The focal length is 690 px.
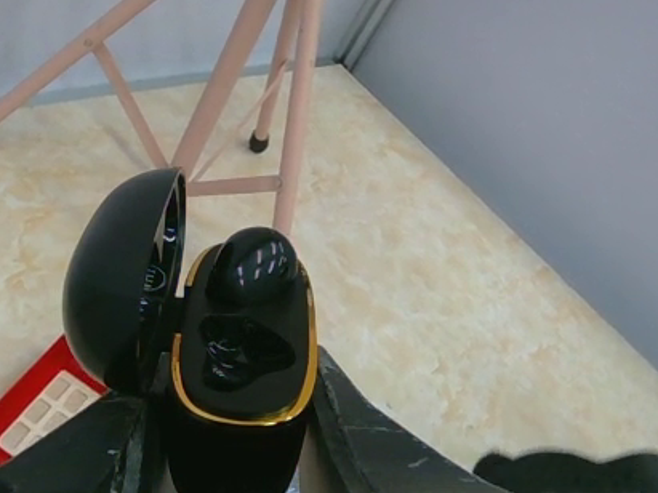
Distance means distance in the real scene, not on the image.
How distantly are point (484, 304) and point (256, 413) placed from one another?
2.206ft

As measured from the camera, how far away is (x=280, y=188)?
470mm

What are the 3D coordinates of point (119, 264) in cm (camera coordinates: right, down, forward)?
(-3.0, 0.3, 9.8)

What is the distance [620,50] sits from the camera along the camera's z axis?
826 millimetres

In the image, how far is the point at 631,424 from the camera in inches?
28.97

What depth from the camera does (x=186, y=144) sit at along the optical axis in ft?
1.777

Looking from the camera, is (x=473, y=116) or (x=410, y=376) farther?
(x=473, y=116)

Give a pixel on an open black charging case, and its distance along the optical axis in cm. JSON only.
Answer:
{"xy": [236, 402], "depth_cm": 9.9}

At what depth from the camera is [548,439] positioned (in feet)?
2.140

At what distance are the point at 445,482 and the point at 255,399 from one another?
0.105 ft

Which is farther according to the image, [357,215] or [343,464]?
[357,215]

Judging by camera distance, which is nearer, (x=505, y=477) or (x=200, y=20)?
(x=505, y=477)

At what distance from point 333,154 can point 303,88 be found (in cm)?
35.6

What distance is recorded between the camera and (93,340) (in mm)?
92

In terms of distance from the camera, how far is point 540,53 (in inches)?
34.53

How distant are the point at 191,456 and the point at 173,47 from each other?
0.710 meters

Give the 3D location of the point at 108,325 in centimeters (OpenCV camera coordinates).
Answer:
(-3.1, 1.1, 9.3)

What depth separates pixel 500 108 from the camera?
92.5 centimetres
